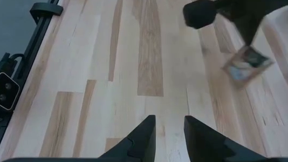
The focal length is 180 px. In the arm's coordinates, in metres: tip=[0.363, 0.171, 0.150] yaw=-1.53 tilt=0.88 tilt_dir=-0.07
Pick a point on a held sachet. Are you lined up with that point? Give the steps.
Held sachet: pixel (246, 63)
Spot straight below the gripper: (145, 160)
Gap right in the image ≈ 0.172 m
Gap up in the image ≈ 0.160 m
Image right, in the arm's axes = (cos(yaw), sin(yaw)) = (cos(-1.53), sin(-1.53)) = (0.041, -0.999)
Image up, in the arm's axes = (-sin(yaw), cos(yaw)) = (0.999, 0.041)
Move = gap right × image right + gap up × image up = 0.172 × (0.041, -0.999) + 0.160 × (0.999, 0.041) = (0.167, -0.165) m
New position = tip + move = (0.363, 0.171) + (0.167, -0.165) = (0.530, 0.006) m
Distance to move = √(0.167² + (-0.165)²) = 0.235 m
Lined up (within 0.02 m)? 0.235 ≥ 0.02, so no
